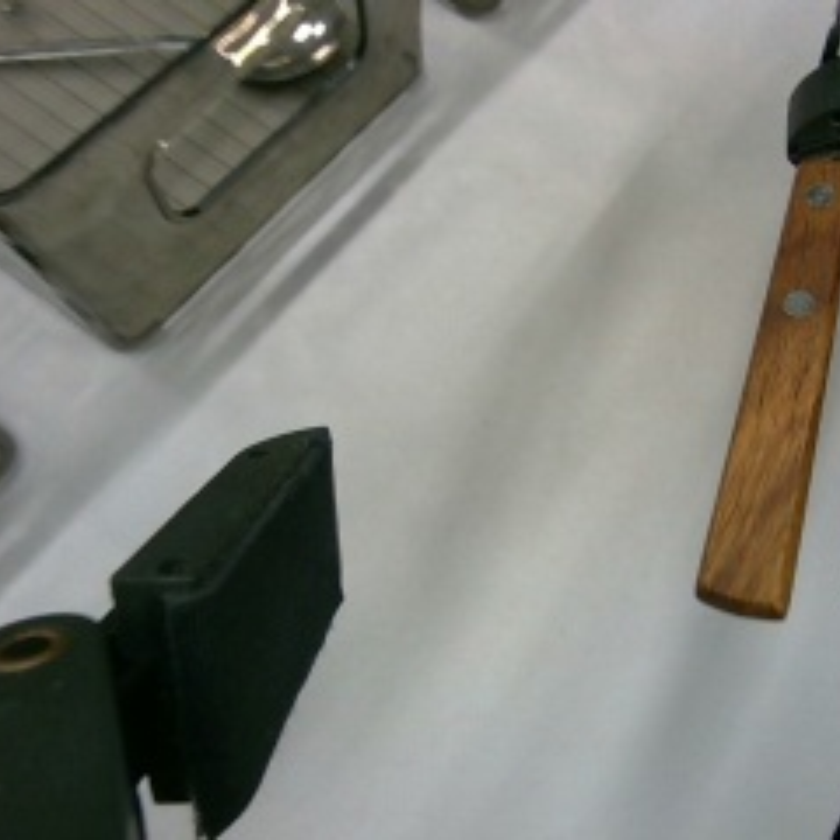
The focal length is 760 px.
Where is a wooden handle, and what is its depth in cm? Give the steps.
Pixel: (743, 586)
Opposite edges: (750, 377), (825, 392)
Apparent size = √((825 - 750)² + (392 - 377)²) = 76 px
Physical size ≈ 1.4 cm
Depth = focal length · physical size / apparent size = 760 · 1.4 / 76 = 14.0 cm
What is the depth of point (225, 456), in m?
0.224
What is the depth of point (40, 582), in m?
0.206
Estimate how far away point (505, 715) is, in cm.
20.5
